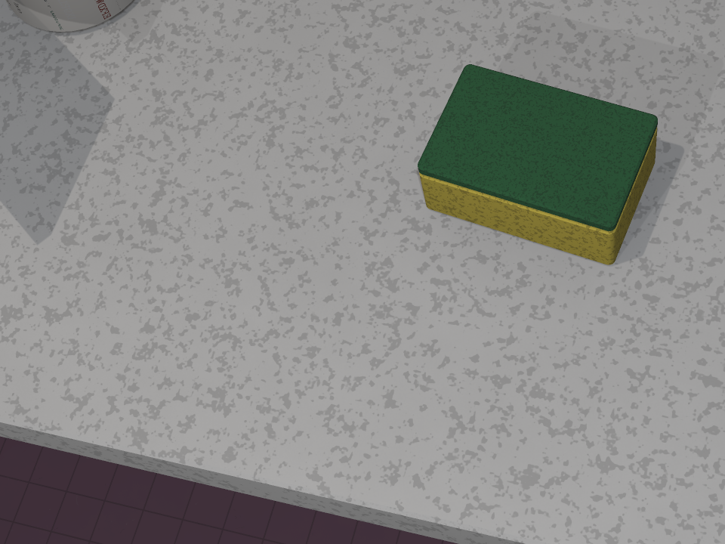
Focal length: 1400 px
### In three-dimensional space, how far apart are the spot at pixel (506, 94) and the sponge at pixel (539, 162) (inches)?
1.6 inches.

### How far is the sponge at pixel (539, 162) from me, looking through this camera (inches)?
25.6 inches.

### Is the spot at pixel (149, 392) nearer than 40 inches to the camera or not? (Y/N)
Y.

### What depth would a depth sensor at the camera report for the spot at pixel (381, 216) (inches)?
27.4 inches.

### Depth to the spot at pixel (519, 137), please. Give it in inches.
25.9 inches.

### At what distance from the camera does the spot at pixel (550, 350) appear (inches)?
25.6 inches.

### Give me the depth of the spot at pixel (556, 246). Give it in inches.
26.4 inches.

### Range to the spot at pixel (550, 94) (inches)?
26.2 inches.

